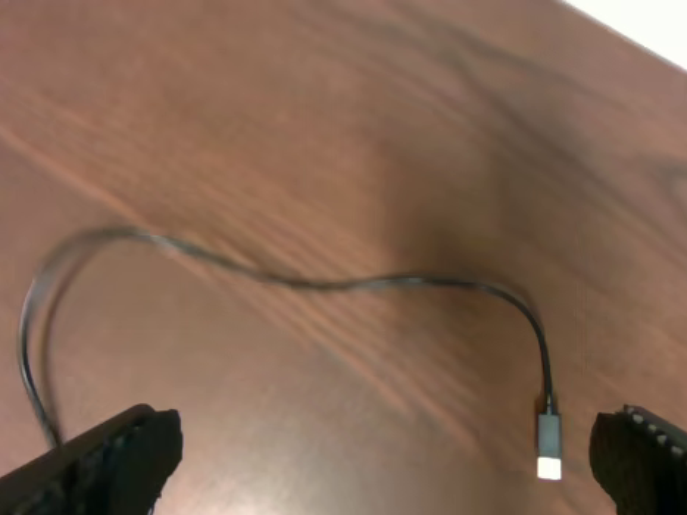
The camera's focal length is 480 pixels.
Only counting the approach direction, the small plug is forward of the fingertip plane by 0.16 m.
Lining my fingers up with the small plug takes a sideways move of 0.11 m right.
